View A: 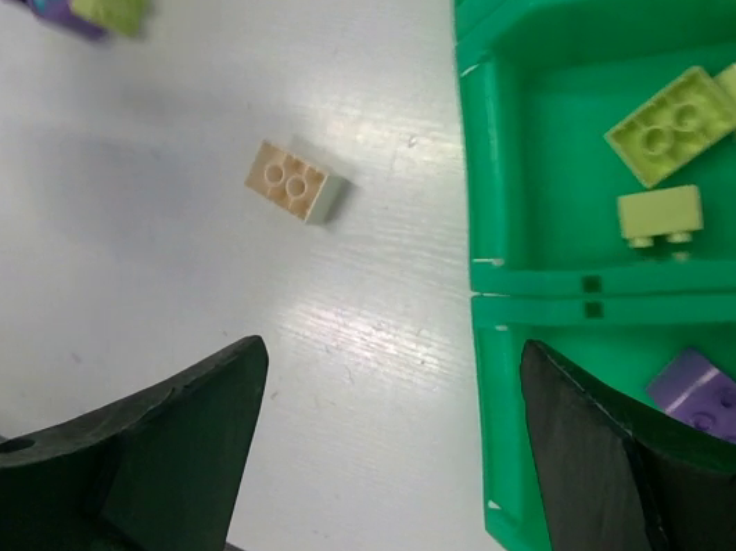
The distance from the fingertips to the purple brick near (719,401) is 0.18m.
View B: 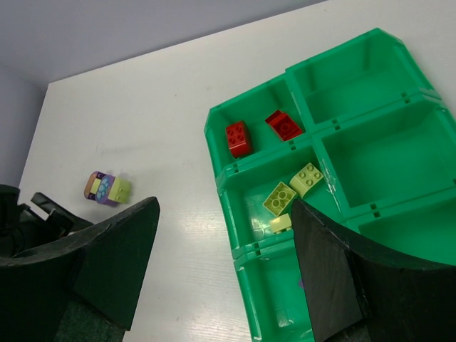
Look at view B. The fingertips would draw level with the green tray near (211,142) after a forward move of 0.27m.
